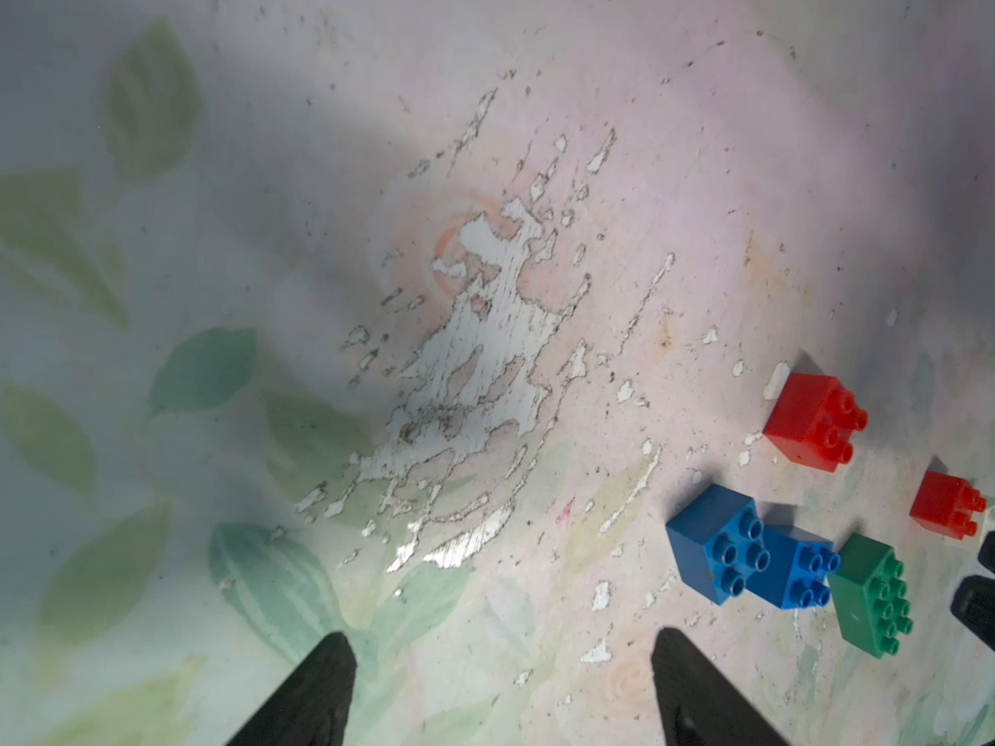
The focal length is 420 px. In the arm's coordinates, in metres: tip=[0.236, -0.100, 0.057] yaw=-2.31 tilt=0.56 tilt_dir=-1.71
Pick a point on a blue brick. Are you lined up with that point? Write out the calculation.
Blue brick: pixel (714, 532)
Where the gripper would land: (439, 546)
Offset right in the image: about 0.105 m
Offset up in the image: about -0.011 m, ignoring height (the point only appears above the landing spot because of the viewpoint)
Image right, in the arm's axes = (cos(yaw), sin(yaw)) = (cos(-2.31), sin(-2.31)) = (-0.674, -0.739)
Image up, in the arm's axes = (-sin(yaw), cos(yaw)) = (0.739, -0.674)
Move = offset right * image right + offset up * image up = 0.105 * (-0.674, -0.739) + (-0.011) * (0.739, -0.674) = (-0.079, -0.070) m
Goal = tip + move = (0.236, -0.100) + (-0.079, -0.070) = (0.157, -0.170) m
Distance to move = sqrt((-0.079)^2 + (-0.070)^2) = 0.106 m
Lined up (within 0.02 m)? 0.106 >= 0.02, so no
